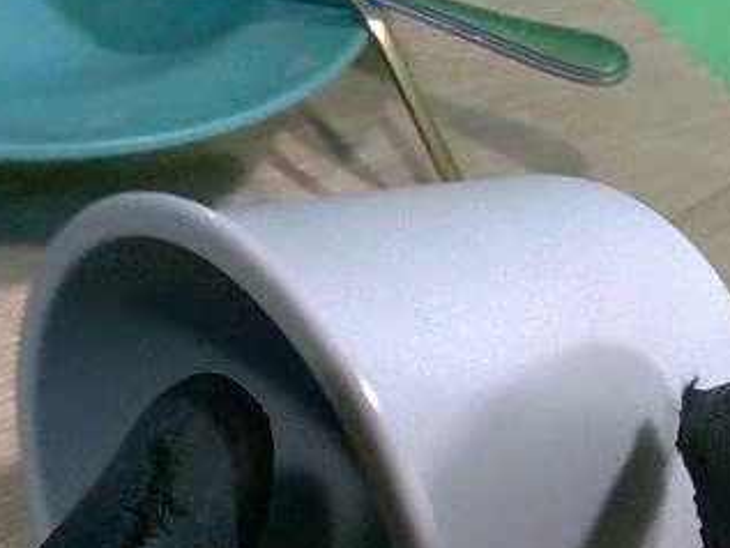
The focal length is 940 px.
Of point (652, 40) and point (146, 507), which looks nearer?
point (146, 507)

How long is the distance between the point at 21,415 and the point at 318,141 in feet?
0.371

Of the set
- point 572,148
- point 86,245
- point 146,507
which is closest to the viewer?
point 146,507

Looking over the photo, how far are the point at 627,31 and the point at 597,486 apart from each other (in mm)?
289

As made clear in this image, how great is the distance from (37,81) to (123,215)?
0.307 ft

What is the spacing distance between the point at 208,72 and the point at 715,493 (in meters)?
0.128

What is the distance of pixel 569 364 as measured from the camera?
0.316 ft

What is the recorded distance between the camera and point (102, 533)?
71mm

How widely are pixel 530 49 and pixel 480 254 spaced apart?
0.404 feet

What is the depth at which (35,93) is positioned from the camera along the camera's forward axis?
17.3 cm

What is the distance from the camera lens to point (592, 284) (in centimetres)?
10.7

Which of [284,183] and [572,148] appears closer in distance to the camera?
[284,183]

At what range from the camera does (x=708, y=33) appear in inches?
14.34

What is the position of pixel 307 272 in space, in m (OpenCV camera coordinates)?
(-0.005, 0.000, 0.085)

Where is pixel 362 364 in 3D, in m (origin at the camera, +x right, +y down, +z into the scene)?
(0.000, 0.008, 0.079)

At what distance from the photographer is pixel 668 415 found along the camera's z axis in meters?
0.104

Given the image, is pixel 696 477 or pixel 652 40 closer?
pixel 696 477

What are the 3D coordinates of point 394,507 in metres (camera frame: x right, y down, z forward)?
(0.003, 0.019, 0.075)

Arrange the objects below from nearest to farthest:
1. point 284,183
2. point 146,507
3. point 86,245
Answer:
point 146,507 < point 86,245 < point 284,183

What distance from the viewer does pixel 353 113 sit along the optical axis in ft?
0.754

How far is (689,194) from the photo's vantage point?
303 mm

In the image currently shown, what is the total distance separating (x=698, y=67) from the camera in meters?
0.361

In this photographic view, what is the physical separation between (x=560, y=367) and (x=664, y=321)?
2.3 cm
